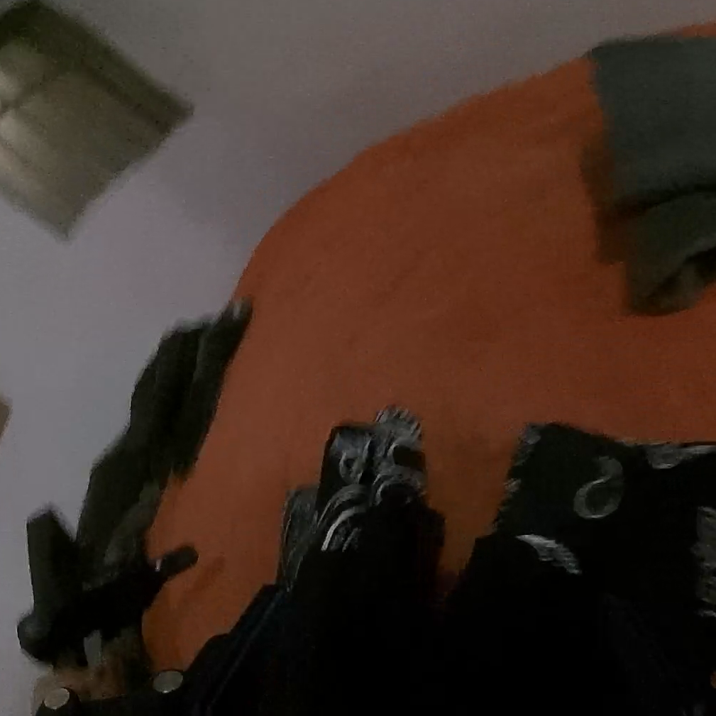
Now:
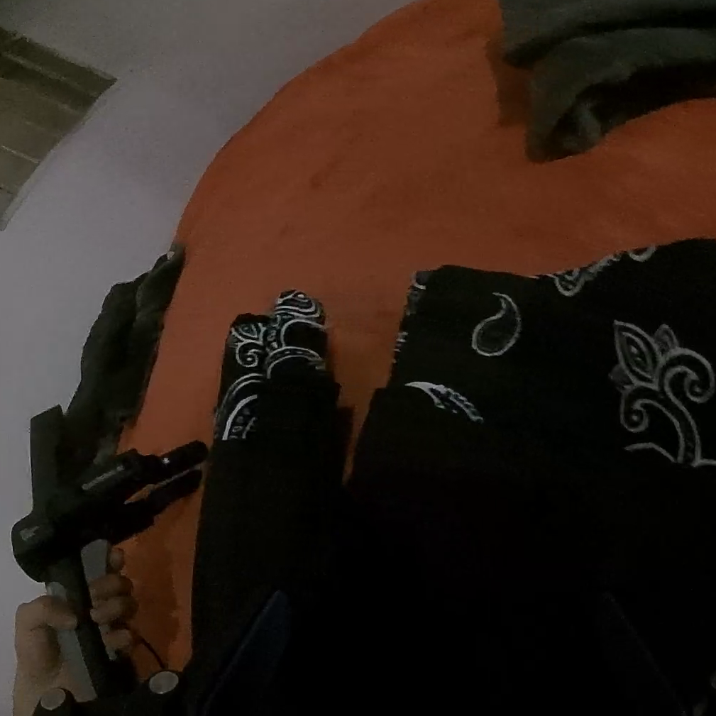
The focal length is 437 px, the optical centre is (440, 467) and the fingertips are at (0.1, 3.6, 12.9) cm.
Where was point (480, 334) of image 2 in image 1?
[584, 495]
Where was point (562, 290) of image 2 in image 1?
[653, 462]
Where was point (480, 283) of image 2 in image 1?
[586, 445]
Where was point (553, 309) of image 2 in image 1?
[650, 483]
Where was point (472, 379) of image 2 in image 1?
[574, 537]
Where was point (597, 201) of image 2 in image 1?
[690, 366]
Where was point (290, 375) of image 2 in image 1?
[394, 496]
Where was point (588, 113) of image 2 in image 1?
[691, 273]
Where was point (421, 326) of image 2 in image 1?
[531, 478]
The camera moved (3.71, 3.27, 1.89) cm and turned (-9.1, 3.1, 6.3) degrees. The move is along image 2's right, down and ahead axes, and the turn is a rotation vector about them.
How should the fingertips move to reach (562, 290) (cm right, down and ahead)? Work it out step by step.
Match in image 1: (653, 462)
Lens distortion: too large to triangulate
Depth by eye ≈ 15.0 cm
Right of the camera ≈ 4.6 cm
Down from the camera ≈ -6.6 cm
From the fingertips = (right, down, depth) − fingertips = (4.6, -6.6, 15.0) − (0.1, 3.6, 12.9) = (4.5, -10.2, 2.1) cm
Would closing now pinch that exact spot? no
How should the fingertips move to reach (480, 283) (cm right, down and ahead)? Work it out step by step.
Match in image 1: (586, 445)
Lens distortion: too large to triangulate
Depth by eye ≈ 17.2 cm
Right of the camera ≈ 1.7 cm
Down from the camera ≈ -7.7 cm
From the fingertips = (right, down, depth) − fingertips = (1.7, -7.7, 17.2) − (0.1, 3.6, 12.9) = (1.6, -11.3, 4.3) cm
Would closing now pinch that exact spot? no
